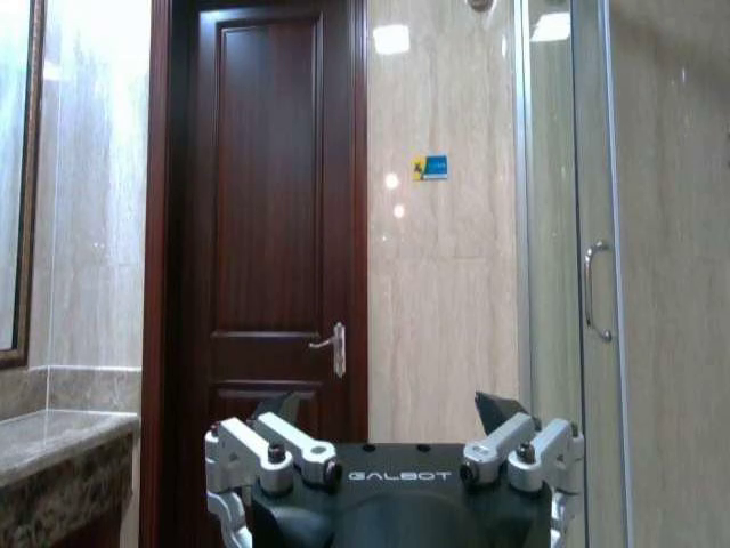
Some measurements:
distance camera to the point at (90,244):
1.4 m.
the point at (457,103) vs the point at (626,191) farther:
The point at (457,103).
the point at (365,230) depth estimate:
1.3 m.
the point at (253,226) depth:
1.5 m.
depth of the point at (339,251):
1.4 m.
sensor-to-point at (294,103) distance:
1.5 m.
